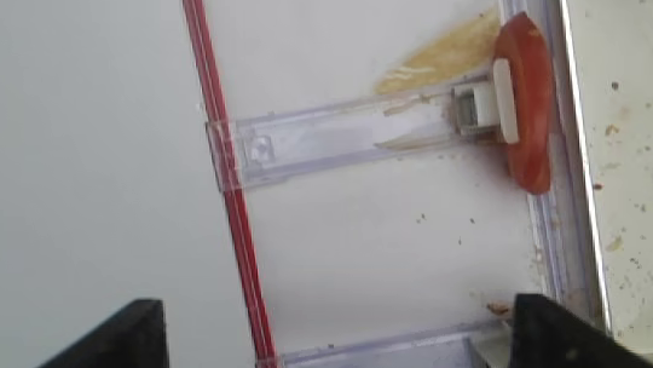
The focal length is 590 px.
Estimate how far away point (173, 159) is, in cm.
32.7
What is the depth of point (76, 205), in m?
0.331
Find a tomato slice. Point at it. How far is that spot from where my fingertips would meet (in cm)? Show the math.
Where the fingertips would meet: pixel (340, 338), depth ≈ 12.1 cm
Tomato slice: pixel (520, 42), depth ≈ 27.0 cm
Forward = object depth − fingertip depth = 27.0 − 12.1 = 14.9 cm
Right of the fingertips ≈ 8.3 cm
Down from the fingertips ≈ -10.0 cm
Distance = √(forward² + right² + down²) = √(14.9² + 8.3² + (-10.0)²) = 19.8 cm
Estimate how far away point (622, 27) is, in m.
0.313
